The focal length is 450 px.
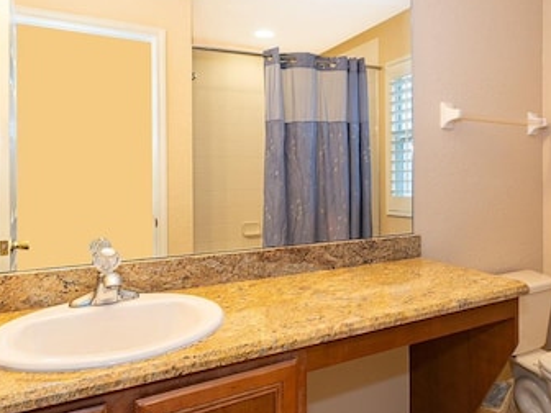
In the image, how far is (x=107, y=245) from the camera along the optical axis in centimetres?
142

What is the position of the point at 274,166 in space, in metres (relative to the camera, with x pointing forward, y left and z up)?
(1.65, -0.01, 0.15)

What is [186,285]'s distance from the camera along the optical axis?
1.52m

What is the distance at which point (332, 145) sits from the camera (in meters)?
1.76

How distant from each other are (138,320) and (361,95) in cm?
112

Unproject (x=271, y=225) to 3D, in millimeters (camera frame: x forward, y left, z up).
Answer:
(1639, 0, -64)

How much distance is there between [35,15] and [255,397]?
118 cm

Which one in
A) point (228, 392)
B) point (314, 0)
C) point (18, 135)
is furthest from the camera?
point (314, 0)

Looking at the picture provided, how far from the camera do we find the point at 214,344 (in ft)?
3.37

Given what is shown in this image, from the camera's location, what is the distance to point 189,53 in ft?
4.98

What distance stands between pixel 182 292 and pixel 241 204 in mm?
343

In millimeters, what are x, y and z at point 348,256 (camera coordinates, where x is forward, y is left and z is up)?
(1733, -293, -191)

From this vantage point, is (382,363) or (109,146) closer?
(109,146)

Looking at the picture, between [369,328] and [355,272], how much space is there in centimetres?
50

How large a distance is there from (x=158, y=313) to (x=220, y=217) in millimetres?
381

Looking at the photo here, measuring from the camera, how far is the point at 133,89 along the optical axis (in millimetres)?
1476

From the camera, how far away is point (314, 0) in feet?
5.45

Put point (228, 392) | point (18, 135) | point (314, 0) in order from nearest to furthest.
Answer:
point (228, 392) < point (18, 135) < point (314, 0)

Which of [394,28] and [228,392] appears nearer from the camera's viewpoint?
[228,392]

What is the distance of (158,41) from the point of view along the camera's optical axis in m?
1.49

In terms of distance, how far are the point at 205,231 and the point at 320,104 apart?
641 millimetres

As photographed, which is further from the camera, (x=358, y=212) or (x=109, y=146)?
(x=358, y=212)

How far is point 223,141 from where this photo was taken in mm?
1568
